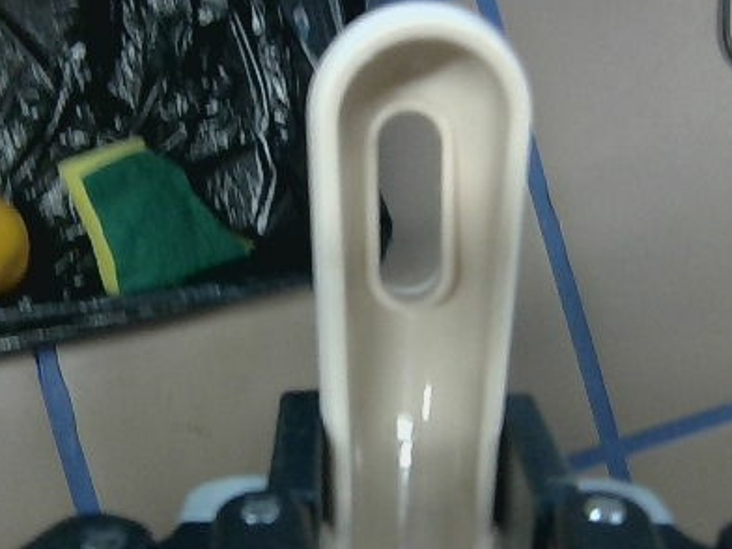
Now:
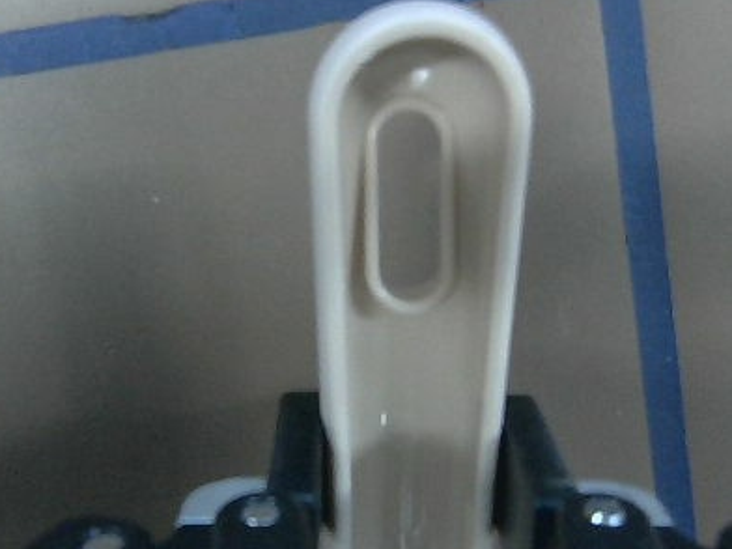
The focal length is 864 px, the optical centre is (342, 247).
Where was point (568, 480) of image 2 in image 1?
on the gripper
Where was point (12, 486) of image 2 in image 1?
out of view
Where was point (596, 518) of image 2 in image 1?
on the gripper
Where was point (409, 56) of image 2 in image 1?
moved
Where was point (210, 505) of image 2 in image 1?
on the gripper
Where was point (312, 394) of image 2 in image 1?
on the gripper
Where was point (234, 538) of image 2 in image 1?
on the gripper
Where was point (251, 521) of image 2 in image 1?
on the gripper
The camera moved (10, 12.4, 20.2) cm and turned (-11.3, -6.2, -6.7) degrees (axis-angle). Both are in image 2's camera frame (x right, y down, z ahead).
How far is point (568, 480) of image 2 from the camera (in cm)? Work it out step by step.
In image 1: it moves with the camera, so can't triangulate
Estimated depth ≈ 12.3 cm
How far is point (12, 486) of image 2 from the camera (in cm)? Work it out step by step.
In image 1: out of view, so can't triangulate
Estimated depth ≈ 21.4 cm
